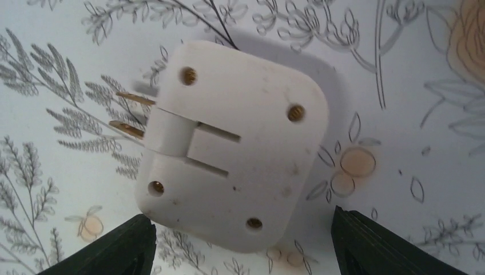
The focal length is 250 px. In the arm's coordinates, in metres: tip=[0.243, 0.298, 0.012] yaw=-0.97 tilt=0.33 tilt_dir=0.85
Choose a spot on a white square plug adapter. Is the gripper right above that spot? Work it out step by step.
White square plug adapter: at (229, 144)
Where the gripper would land: (248, 227)
Gap right in the image ≈ -0.004 m
Gap up in the image ≈ 0.034 m
Image right, in the arm's axes = (cos(yaw), sin(yaw)) = (cos(-0.97), sin(-0.97)) = (0.565, -0.825)
Image up, in the arm's axes = (-sin(yaw), cos(yaw)) = (0.825, 0.565)
Move = gap right × image right + gap up × image up = -0.004 × (0.565, -0.825) + 0.034 × (0.825, 0.565) = (0.026, 0.023) m
Goal = tip + move = (0.243, 0.298) + (0.026, 0.023) = (0.269, 0.321) m
Distance to move = √(0.026² + 0.023²) = 0.035 m
Lined up (within 0.02 m)? 0.035 ≥ 0.02, so no
